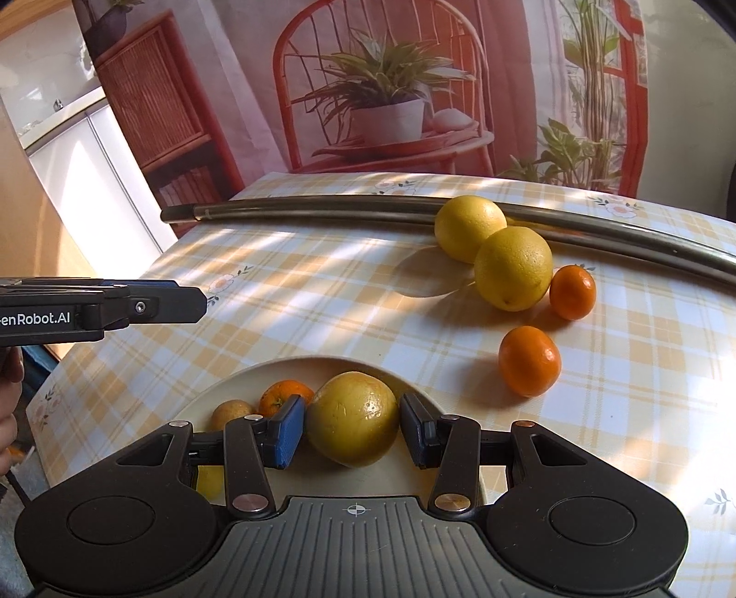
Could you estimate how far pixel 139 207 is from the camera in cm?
102.2

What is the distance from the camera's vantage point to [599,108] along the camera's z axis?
51.8 cm

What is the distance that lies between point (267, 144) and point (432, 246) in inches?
18.37

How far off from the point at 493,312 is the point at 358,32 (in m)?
0.551

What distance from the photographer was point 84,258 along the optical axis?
2.806 feet

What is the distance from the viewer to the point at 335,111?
55.5cm

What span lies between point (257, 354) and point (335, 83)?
1.721ft

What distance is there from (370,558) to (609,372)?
19.7 centimetres

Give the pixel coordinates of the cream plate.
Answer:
[258, 378]

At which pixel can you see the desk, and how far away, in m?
[322, 295], 0.286 m

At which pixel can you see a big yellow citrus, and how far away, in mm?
[513, 268], 191 mm

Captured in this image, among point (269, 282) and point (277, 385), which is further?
point (269, 282)

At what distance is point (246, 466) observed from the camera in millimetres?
69

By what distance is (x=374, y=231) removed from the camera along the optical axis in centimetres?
33.7

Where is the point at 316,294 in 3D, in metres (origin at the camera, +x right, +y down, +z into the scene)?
(-0.030, -0.023, 0.289)

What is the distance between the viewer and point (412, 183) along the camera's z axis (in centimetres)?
40.7

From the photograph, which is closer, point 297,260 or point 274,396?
point 274,396

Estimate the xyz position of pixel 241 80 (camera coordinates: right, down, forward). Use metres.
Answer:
(-0.202, -0.438, 0.490)

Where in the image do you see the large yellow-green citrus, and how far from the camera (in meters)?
[353, 417], 0.120 meters

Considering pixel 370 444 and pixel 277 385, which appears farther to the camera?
pixel 277 385

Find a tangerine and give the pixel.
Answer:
[530, 361]

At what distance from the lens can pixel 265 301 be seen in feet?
0.986

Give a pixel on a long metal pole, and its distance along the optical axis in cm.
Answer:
(322,206), 36.4 cm
